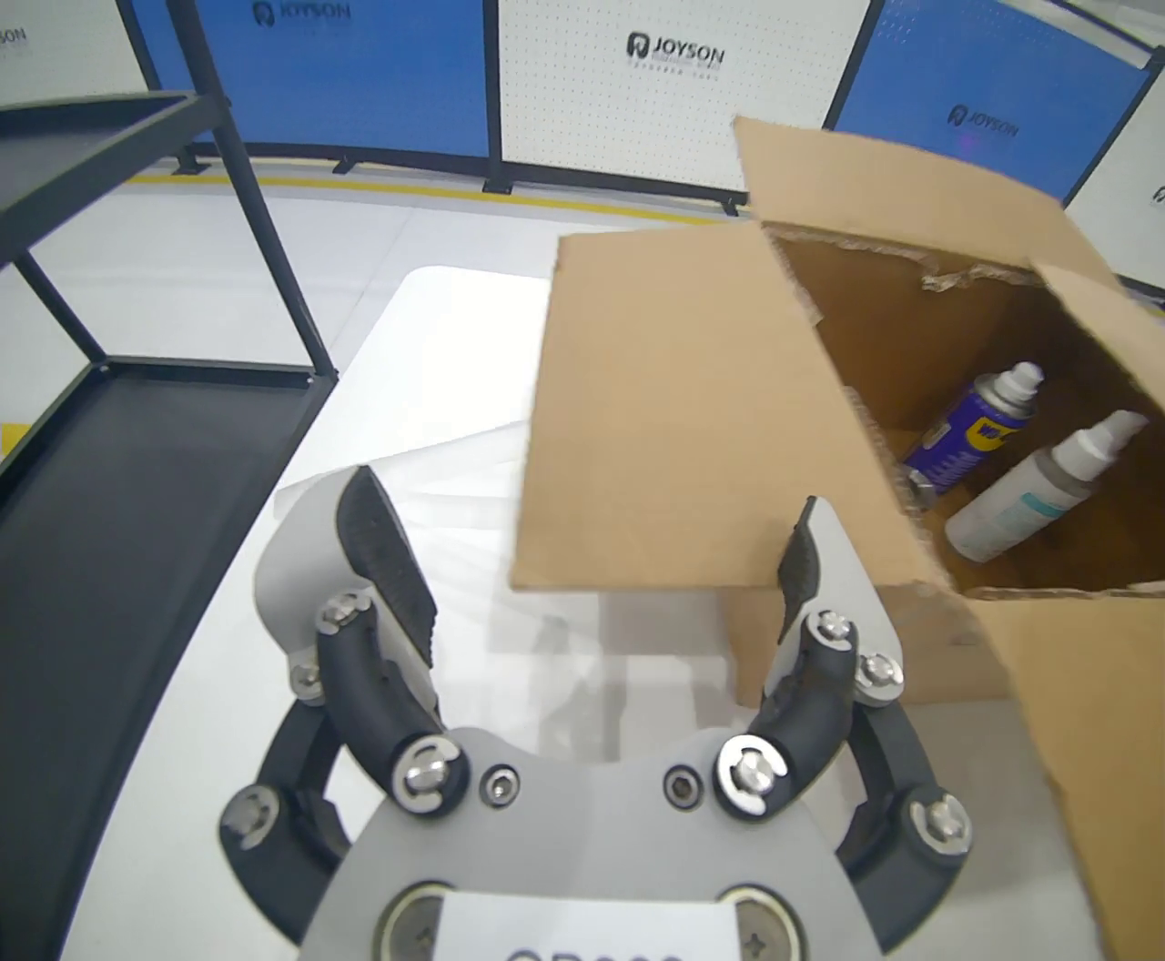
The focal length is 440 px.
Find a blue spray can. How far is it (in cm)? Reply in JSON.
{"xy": [997, 405], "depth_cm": 27.7}
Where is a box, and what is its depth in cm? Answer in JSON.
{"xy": [725, 375], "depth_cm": 17.3}
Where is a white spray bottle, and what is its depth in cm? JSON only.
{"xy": [1045, 485], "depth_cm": 24.7}
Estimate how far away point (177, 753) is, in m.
0.198
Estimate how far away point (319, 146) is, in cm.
200.8
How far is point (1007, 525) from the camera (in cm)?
27.5
